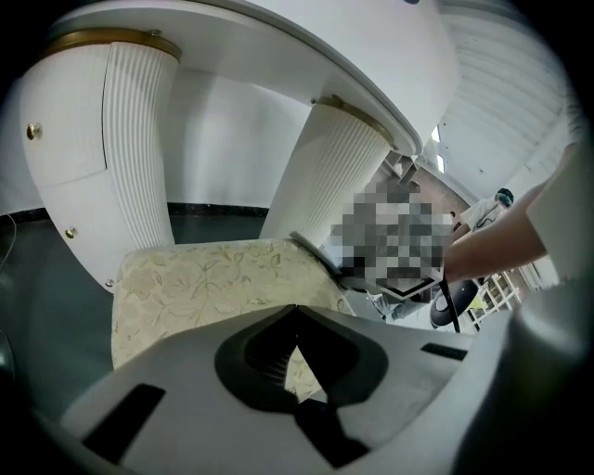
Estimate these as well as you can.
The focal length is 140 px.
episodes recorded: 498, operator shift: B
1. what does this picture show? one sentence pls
A fisheye gripper-camera view of a floral-upholstered seat next to a white desk with fluted pedestals, with people partly visible on the right.
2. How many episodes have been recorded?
498 episodes have been recorded.
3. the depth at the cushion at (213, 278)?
16.3 centimetres.
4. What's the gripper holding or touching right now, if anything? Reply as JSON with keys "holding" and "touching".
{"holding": null, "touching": null}
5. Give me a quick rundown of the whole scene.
A wrist or hand-held camera looks past dark gripper jaws at a cream floral-patterned seat beside a white desk with fluted, rounded pedestals and gold trim. On the right there's a pixelated area, someone's bare arm close to the camera, and a person with dark hair farther back. The floor is dark, the wall behind the desk is white, and the view has strong fisheye distortion.
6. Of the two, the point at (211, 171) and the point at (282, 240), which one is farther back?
The point at (211, 171).
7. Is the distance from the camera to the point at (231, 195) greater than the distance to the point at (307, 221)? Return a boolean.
True
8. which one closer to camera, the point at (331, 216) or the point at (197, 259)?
The point at (197, 259).
